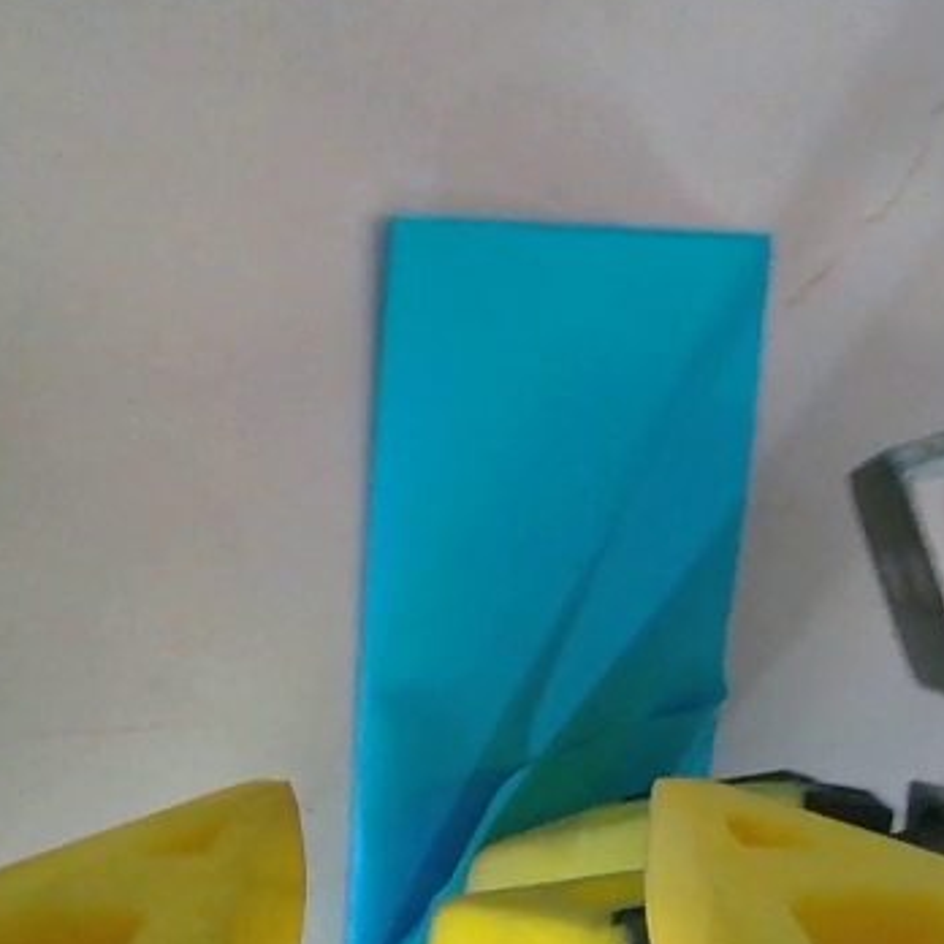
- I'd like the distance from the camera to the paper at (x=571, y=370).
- 18.7 cm from the camera.
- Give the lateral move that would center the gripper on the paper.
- Looks like 1.8 cm right.
